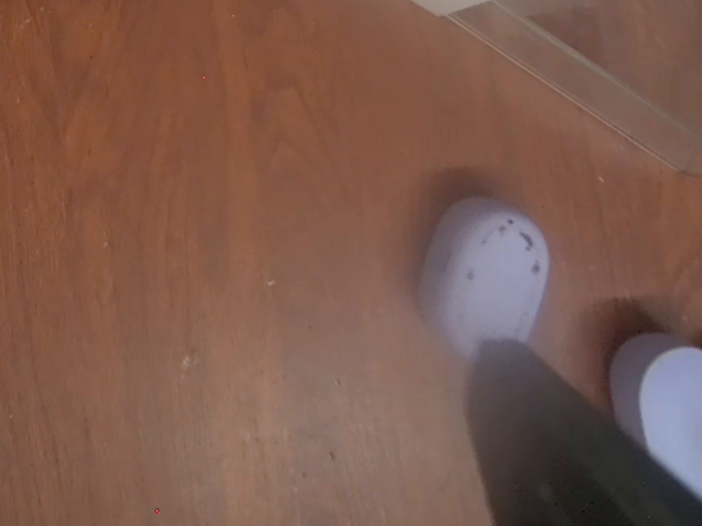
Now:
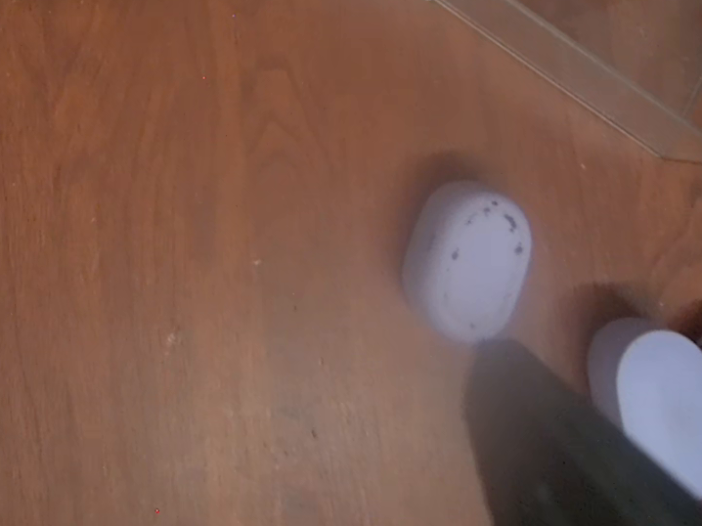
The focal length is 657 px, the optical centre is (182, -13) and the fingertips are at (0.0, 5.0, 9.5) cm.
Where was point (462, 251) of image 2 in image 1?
[478, 271]
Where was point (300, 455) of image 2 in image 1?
[319, 476]
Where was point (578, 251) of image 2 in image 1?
[597, 266]
